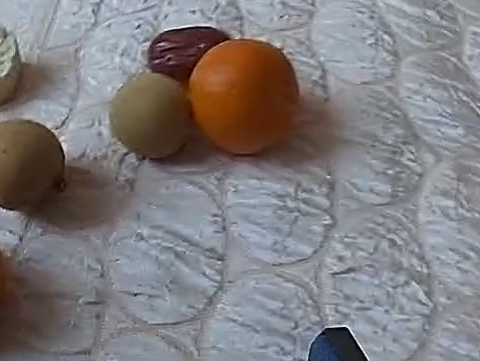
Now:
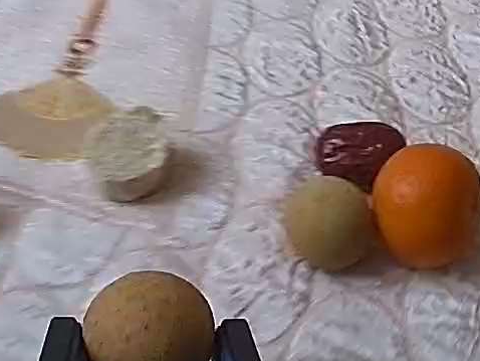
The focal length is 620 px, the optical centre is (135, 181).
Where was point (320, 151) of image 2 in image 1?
[152, 54]
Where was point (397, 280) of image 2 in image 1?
[219, 166]
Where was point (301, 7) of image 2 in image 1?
out of view
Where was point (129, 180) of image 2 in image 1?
out of view
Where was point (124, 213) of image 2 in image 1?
out of view
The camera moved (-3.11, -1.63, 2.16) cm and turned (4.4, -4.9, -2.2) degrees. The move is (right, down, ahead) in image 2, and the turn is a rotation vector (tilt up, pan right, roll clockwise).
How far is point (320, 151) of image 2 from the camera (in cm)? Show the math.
Same point in image 1: (152, 54)
Lens distortion: too large to triangulate
Depth ≈ 17.8 cm
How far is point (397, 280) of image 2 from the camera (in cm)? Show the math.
Same point in image 1: (219, 166)
Lens distortion: too large to triangulate
Depth ≈ 15.5 cm
